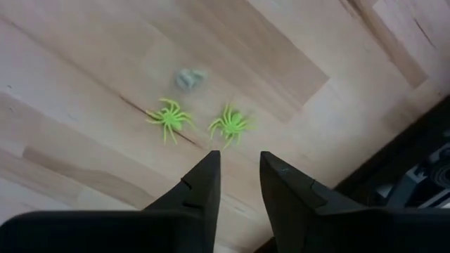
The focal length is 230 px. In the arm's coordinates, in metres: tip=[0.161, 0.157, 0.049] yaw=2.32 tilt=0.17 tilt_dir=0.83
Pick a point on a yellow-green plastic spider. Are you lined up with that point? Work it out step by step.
Yellow-green plastic spider: pixel (233, 123)
Going straight down, the gripper lands at: (237, 111)
Offset right in the picture ≈ -0.003 m
Offset up in the picture ≈ -0.009 m
Picture right, in the arm's axes = (cos(yaw), sin(yaw)) = (cos(2.32), sin(2.32)) = (-0.681, 0.732)
Picture up, in the arm's axes = (-sin(yaw), cos(yaw)) = (-0.732, -0.681)
Move = offset right * picture right + offset up * picture up = -0.003 * (-0.681, 0.732) + (-0.009) * (-0.732, -0.681) = (0.009, 0.004) m
Goal = tip + move = (0.161, 0.157) + (0.009, 0.004) = (0.170, 0.161) m
Distance to move = sqrt(0.009^2 + 0.004^2) = 0.010 m
Lined up (within 0.02 m)? 0.010 < 0.02, so yes
